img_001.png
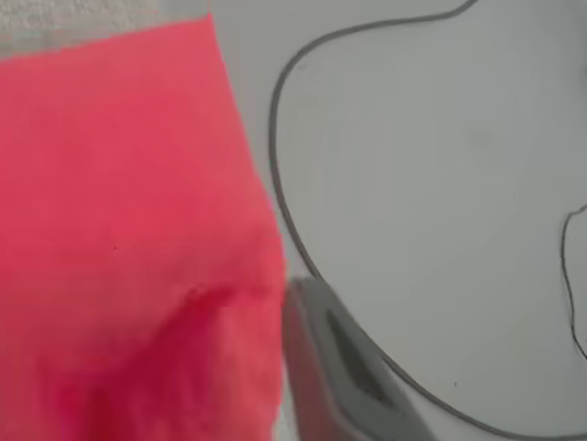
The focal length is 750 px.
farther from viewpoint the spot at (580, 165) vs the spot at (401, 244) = The spot at (580, 165)
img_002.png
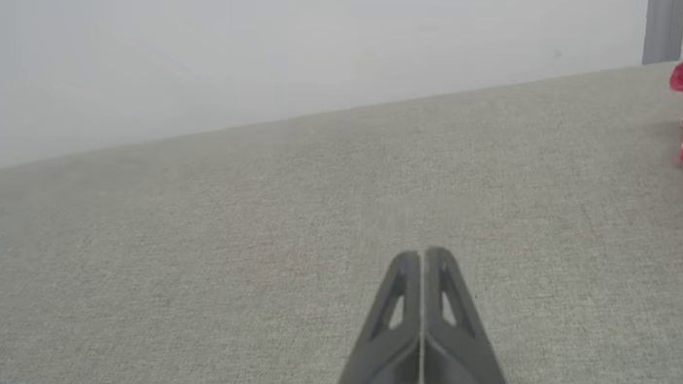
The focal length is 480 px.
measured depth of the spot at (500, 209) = 27.1 centimeters
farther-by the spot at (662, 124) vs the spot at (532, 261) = 6.7 centimeters
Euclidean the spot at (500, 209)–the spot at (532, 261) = 4.5 centimeters
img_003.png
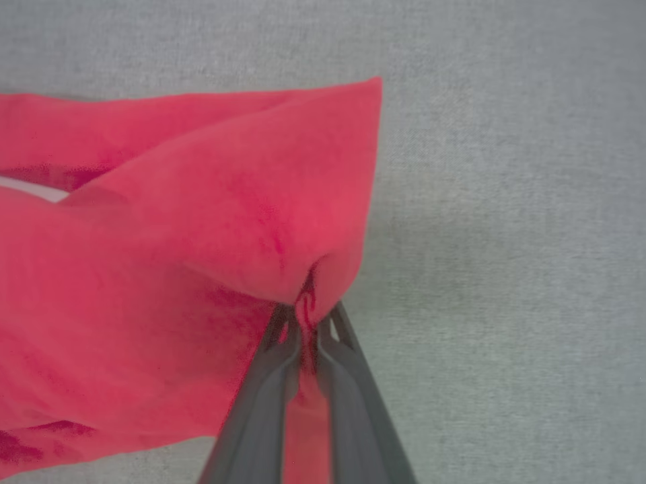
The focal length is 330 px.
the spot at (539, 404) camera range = 17.0 centimeters
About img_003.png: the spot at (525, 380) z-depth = 17.0 centimeters
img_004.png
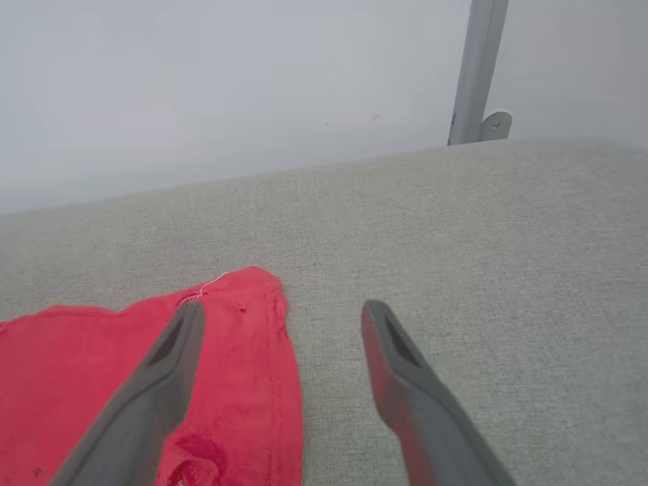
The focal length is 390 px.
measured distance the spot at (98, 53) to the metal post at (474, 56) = 48.7 centimeters
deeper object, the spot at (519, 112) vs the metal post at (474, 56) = The spot at (519, 112)
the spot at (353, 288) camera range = 29.1 centimeters
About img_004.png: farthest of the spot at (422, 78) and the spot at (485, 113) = The spot at (485, 113)
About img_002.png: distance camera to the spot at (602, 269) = 21.9 centimeters
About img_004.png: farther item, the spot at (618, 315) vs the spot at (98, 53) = The spot at (98, 53)
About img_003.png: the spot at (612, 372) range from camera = 17.4 centimeters
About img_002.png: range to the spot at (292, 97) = 65.3 centimeters
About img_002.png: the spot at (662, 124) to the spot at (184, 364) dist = 32.7 centimeters
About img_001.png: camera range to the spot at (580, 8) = 100.5 centimeters
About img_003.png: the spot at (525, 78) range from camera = 18.8 centimeters
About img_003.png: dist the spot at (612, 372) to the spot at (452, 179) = 12.7 centimeters
